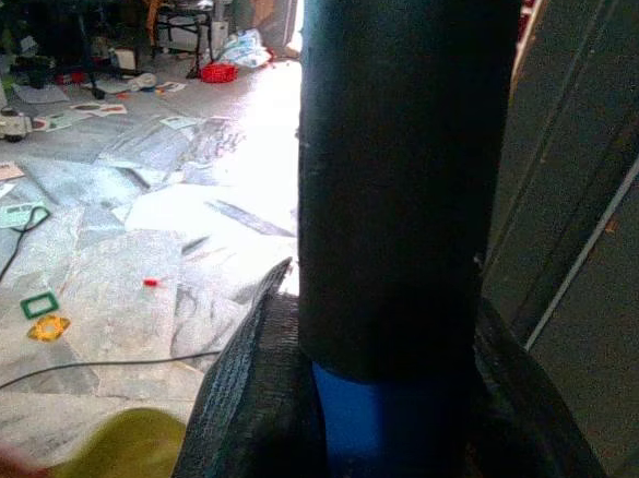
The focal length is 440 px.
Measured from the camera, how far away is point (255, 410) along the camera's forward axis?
0.06 metres

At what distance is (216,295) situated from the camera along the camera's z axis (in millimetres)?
1233

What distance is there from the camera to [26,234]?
4.403ft

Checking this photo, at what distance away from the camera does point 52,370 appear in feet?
3.24

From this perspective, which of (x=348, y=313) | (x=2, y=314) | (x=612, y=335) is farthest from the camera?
(x=2, y=314)

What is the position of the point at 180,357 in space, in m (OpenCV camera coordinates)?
(-0.330, 0.281, 1.055)

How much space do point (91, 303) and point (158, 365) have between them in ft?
0.93

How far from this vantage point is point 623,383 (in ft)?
1.27

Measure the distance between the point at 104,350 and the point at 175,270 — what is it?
12.51 inches

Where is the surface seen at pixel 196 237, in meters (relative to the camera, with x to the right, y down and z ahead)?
(-0.398, -0.006, 1.434)

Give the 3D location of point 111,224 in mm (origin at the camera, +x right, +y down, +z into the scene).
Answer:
(-668, -47, 1435)

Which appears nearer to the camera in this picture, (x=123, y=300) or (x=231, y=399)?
(x=231, y=399)

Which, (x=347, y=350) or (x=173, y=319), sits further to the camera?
(x=173, y=319)

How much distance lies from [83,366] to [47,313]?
0.21m

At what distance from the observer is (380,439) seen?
0.198 ft

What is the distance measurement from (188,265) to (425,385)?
4.339ft

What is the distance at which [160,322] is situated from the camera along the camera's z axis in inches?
44.66

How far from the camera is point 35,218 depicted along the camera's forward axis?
1404 mm

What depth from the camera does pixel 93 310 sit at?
1.14 m

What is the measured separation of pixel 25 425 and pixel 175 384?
0.936 feet

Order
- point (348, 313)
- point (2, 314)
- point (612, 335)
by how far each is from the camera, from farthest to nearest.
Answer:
1. point (2, 314)
2. point (612, 335)
3. point (348, 313)

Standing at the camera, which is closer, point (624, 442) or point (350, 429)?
point (350, 429)

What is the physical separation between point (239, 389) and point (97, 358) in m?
1.12
